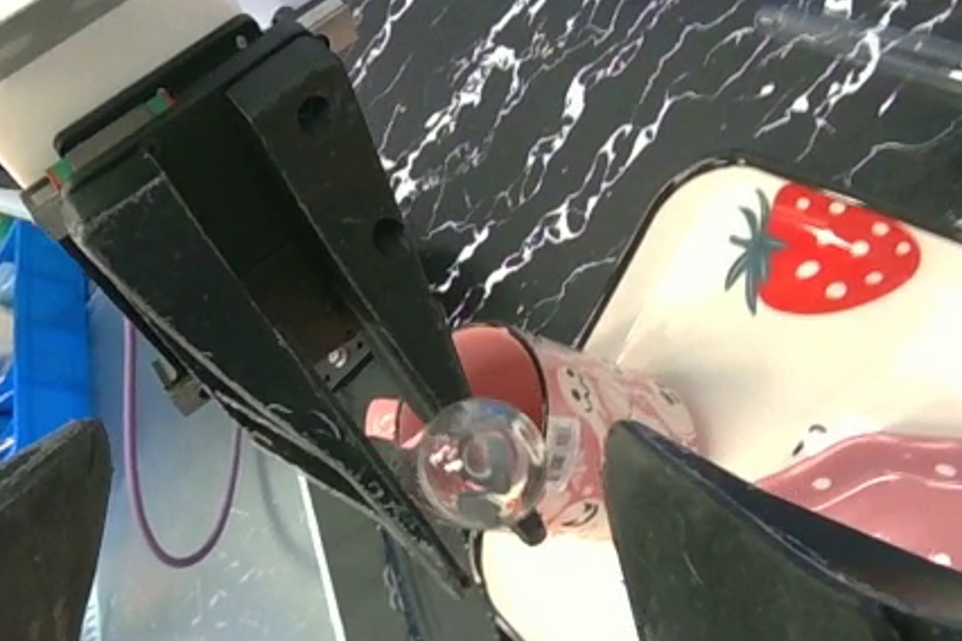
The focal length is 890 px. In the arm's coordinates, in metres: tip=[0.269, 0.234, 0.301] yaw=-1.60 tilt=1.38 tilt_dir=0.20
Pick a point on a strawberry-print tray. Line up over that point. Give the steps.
Strawberry-print tray: at (841, 344)
Where the gripper would land: (944, 574)
Offset right in the picture ≈ -0.016 m
Offset up in the picture ≈ 0.096 m
Picture right, in the arm's axes = (cos(yaw), sin(yaw)) = (cos(-1.60), sin(-1.60)) = (-0.029, -1.000)
Picture up, in the arm's axes = (-sin(yaw), cos(yaw)) = (1.000, -0.029)
Move = offset right × picture right + offset up × picture up = -0.016 × (-0.029, -1.000) + 0.096 × (1.000, -0.029) = (0.096, 0.013) m
New position = tip + move = (0.269, 0.234) + (0.096, 0.013) = (0.365, 0.247) m
Distance to move = √(0.096² + 0.013²) = 0.097 m
Lined up before moving (within 0.02 m)? 0.097 ≥ 0.02, so no
